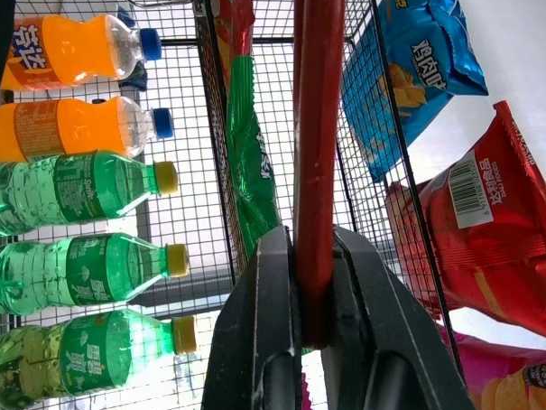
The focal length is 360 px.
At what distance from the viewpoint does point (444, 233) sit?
257 millimetres

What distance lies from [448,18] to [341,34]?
273 mm

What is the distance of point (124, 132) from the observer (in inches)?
12.93

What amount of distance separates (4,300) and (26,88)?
0.628ft

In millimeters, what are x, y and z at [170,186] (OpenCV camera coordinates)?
(-92, -17, 317)

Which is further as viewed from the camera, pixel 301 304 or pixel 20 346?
pixel 20 346

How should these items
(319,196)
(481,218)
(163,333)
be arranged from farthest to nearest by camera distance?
1. (163,333)
2. (481,218)
3. (319,196)

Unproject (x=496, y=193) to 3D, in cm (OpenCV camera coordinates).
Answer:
(14.1, -0.7, 22.3)

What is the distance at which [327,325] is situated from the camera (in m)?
0.071

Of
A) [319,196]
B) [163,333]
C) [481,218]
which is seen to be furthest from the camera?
[163,333]

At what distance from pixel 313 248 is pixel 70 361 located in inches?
10.44

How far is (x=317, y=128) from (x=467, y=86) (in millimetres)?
252

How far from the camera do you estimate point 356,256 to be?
7.5 centimetres

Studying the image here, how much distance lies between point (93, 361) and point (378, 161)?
308mm

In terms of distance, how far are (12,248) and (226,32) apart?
9.72 inches

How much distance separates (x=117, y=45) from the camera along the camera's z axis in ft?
1.086

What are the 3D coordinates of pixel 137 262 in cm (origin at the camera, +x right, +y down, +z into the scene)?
(-11.4, 4.8, 29.9)

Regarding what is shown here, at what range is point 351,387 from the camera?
6.1 cm

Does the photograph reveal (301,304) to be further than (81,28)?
No

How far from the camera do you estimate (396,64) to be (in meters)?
0.288

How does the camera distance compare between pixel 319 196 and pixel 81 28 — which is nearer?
pixel 319 196

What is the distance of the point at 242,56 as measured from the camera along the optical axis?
0.543 ft

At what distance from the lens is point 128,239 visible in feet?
1.001
